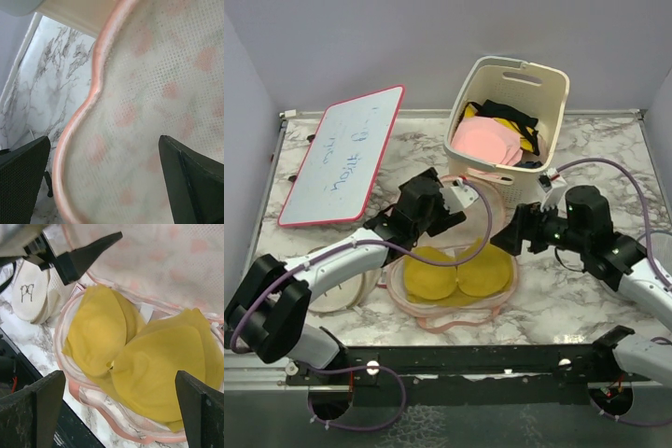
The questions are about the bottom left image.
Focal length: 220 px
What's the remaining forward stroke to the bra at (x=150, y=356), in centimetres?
10.1
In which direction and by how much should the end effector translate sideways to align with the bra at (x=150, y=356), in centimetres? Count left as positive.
-3.8
